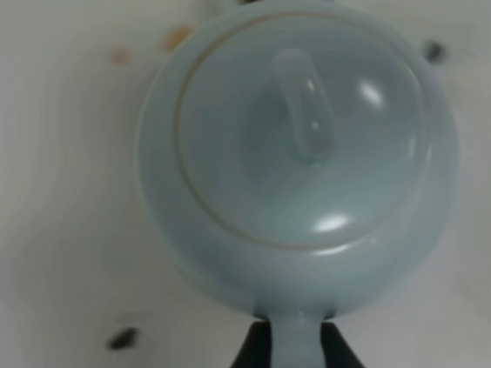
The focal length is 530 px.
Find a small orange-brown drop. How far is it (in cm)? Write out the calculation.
Position in the image: (178, 34)
Endpoints: (164, 49), (186, 26)
Apparent size = sqrt((186 - 164)^2 + (49 - 26)^2) = 32 px
Physical size ≈ 1.5 cm
Depth = focal length * physical size / apparent size = 530 * 1.5 / 32 = 24.8 cm
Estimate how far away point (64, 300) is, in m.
0.248
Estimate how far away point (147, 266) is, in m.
0.242
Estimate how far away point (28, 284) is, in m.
0.252
